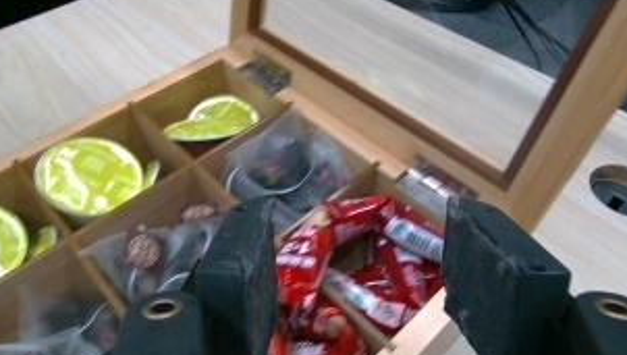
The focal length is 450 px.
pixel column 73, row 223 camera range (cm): 23.9
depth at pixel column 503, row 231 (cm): 7.6
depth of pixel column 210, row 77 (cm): 30.7
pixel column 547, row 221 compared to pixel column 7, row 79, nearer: pixel column 547, row 221
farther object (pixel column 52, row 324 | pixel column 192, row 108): pixel column 192, row 108
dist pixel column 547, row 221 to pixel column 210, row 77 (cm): 24.7
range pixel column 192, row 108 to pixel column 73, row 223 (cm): 11.0
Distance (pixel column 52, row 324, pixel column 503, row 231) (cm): 21.6
